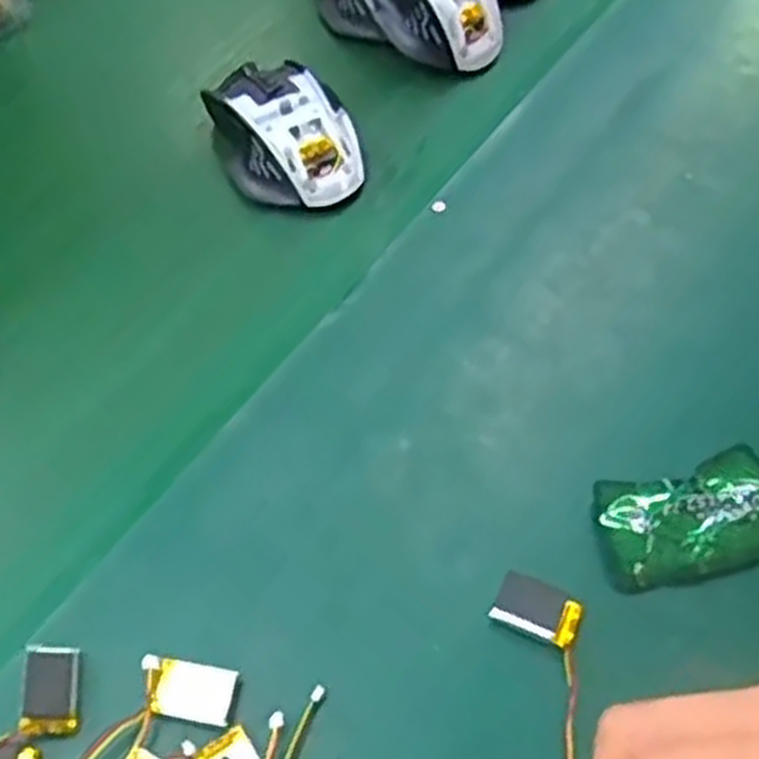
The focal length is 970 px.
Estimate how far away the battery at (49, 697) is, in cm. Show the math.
Endpoints: (49, 646), (49, 736)
True size ≈ 3.4 cm
Size in pixels = 736 - 646 = 90 px
Depth = focal length · true size / size in pixels = 970 · 3.4 / 90 = 36.6 cm
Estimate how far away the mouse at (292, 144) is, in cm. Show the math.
Endpoints: (213, 134), (358, 134)
True size ≈ 8.1 cm
Size in pixels = 358 - 213 = 145 px
Depth = focal length · true size / size in pixels = 970 · 8.1 / 145 = 54.2 cm
